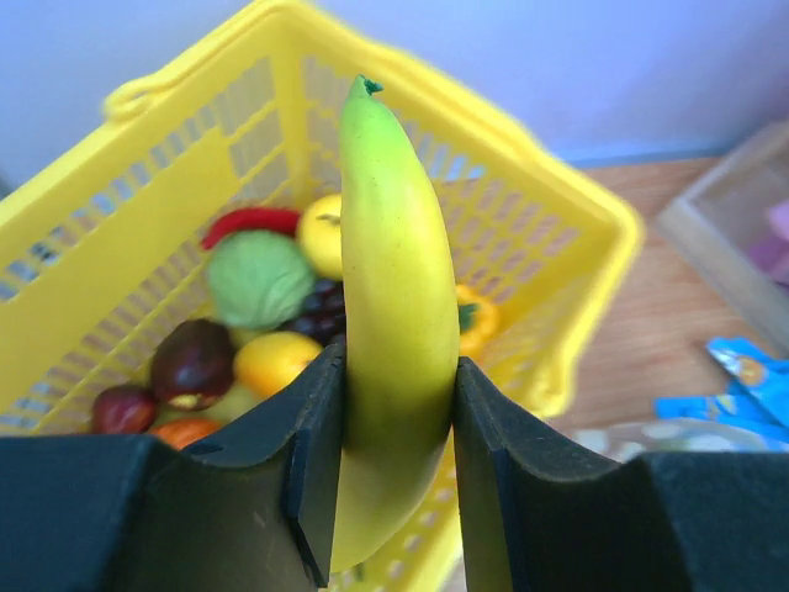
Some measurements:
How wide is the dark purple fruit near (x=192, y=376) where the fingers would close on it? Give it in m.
0.067m

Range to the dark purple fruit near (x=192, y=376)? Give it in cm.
40.3cm

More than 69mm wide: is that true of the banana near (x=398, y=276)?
nope

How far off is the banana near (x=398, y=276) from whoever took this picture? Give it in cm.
11.1cm

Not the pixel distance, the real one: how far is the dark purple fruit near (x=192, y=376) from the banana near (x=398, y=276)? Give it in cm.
34.8cm

